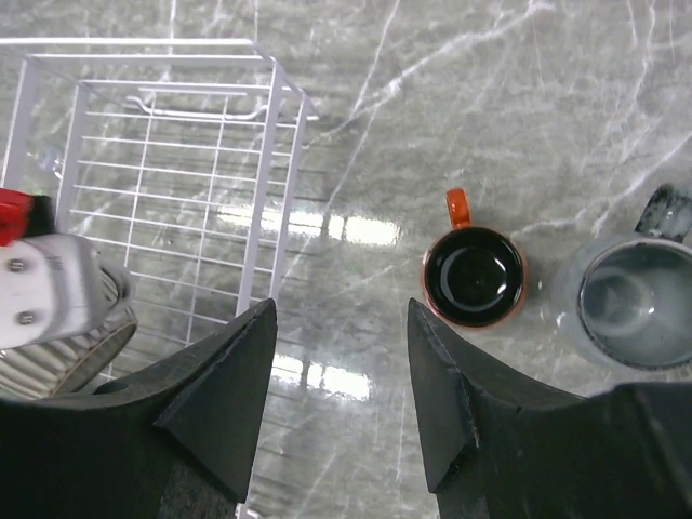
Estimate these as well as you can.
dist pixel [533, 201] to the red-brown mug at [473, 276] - 82 mm.
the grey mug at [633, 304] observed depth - 329 mm.
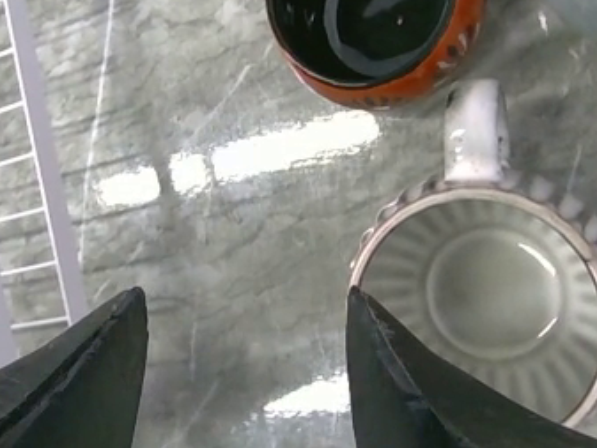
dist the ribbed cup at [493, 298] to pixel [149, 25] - 212 mm.
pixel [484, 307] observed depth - 299 mm.
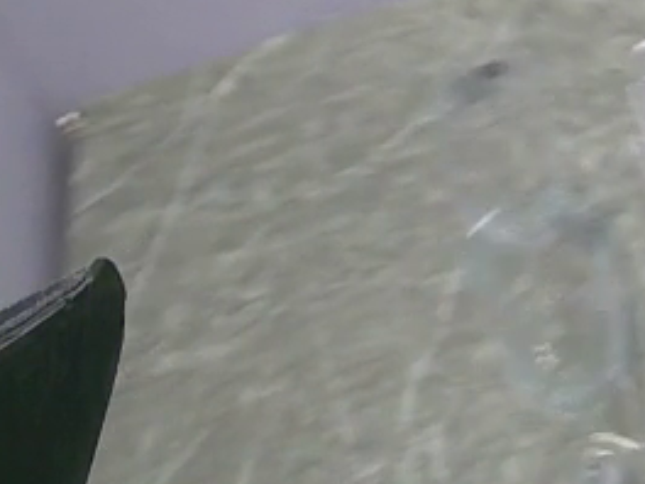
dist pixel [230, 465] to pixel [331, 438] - 63 mm.
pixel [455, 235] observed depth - 638 mm.
